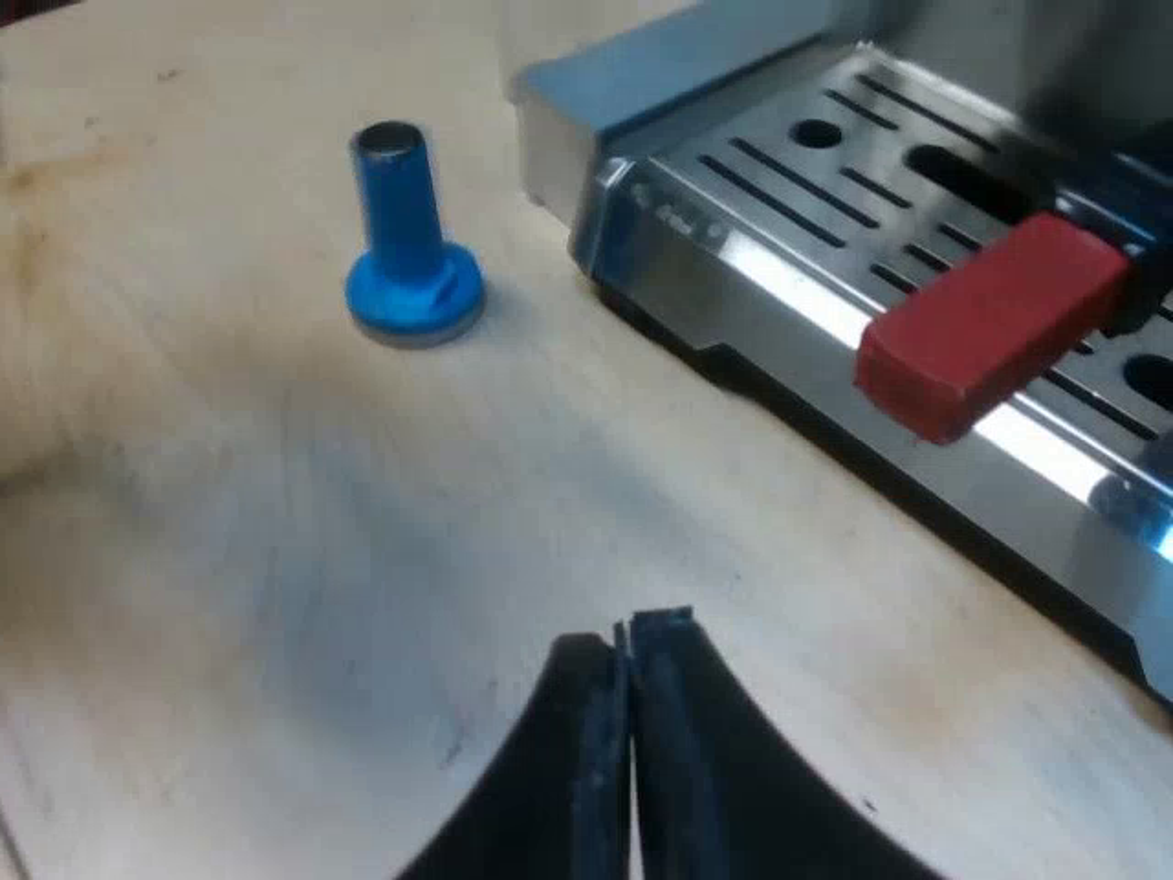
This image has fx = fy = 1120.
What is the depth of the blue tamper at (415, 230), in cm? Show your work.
Actual size ≈ 7.5 cm
Edges: (415, 127), (415, 345)
Size in pixels = 345 - 127 = 218 px
Depth = focal length × actual size / size in pixels = 1120 × 7.5 / 218 = 38.5 cm
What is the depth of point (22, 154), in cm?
49.4
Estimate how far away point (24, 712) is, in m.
0.312
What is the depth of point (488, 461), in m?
0.371
